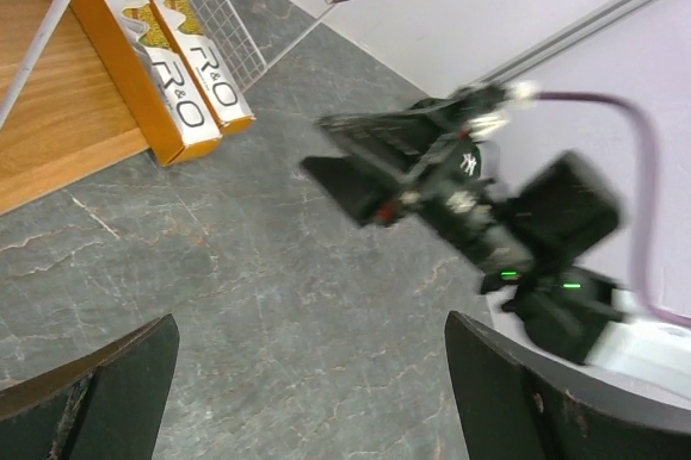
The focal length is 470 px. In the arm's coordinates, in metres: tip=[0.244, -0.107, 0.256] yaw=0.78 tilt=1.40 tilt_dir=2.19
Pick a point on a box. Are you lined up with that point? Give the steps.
Box: pixel (170, 0)
Going straight down, the gripper lands at: (53, 414)
Gap right in the image ≈ -0.003 m
Gap up in the image ≈ 0.363 m
Image right, in the arm's axes = (cos(yaw), sin(yaw)) = (cos(0.78), sin(0.78)) = (0.711, 0.703)
Image up, in the arm's axes = (-sin(yaw), cos(yaw)) = (-0.703, 0.711)
Move = gap right × image right + gap up × image up = -0.003 × (0.711, 0.703) + 0.363 × (-0.703, 0.711) = (-0.257, 0.256) m
Target = tip + move = (0.244, -0.107) + (-0.257, 0.256) = (-0.013, 0.149) m
Length of the move = √((-0.257)² + 0.256²) = 0.363 m
Lined up (within 0.02 m)? 0.363 ≥ 0.02, so no
